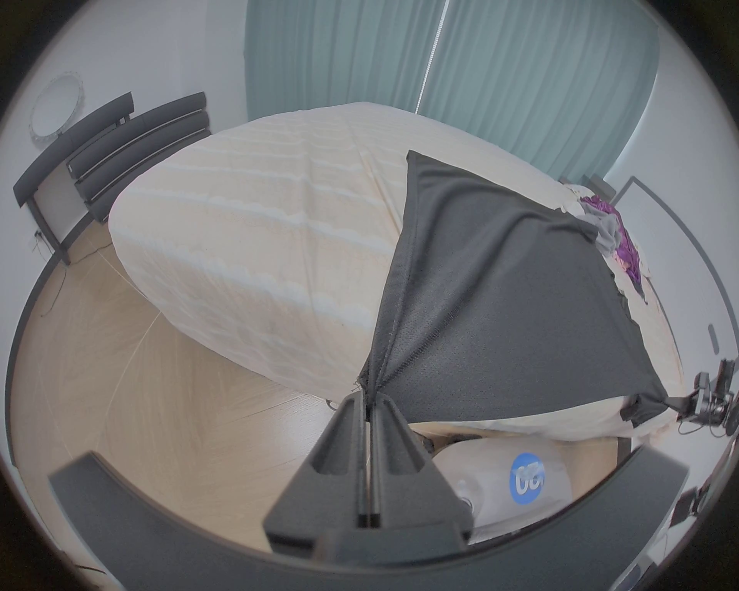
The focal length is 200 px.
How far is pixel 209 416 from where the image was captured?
1.251ft

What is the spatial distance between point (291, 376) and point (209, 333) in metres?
0.163

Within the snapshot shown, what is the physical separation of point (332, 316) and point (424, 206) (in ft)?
0.539

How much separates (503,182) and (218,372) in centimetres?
91.8

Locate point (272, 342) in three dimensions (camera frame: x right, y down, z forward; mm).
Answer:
(-111, 54, 212)

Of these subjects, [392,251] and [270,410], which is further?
[270,410]

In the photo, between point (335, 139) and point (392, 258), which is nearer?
point (392, 258)

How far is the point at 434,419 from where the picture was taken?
0.120 metres

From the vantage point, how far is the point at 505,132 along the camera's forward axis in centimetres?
104.0

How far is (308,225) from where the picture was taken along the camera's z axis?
0.616 ft

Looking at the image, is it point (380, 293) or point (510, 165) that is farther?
point (510, 165)

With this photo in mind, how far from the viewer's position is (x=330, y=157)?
28.9cm

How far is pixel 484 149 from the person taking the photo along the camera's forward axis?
0.647 metres

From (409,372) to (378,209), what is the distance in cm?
18.2

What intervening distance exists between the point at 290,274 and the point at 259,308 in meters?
0.048

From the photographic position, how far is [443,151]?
1.454 feet

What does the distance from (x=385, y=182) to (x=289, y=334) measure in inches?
9.33

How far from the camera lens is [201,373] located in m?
0.434

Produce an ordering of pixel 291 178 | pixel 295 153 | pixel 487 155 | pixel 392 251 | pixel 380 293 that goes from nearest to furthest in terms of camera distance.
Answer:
pixel 380 293 → pixel 392 251 → pixel 291 178 → pixel 295 153 → pixel 487 155

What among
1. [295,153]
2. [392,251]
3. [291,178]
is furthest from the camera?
[295,153]

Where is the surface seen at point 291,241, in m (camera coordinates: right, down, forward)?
(-0.072, -0.050, 0.174)

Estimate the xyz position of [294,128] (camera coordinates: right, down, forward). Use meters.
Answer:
(-0.182, -0.407, 0.380)

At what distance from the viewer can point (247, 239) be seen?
17.0 centimetres
